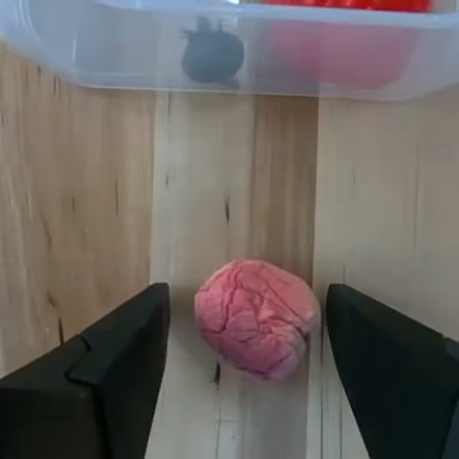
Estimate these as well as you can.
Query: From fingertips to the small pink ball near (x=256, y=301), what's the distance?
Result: roughly 1.7 cm
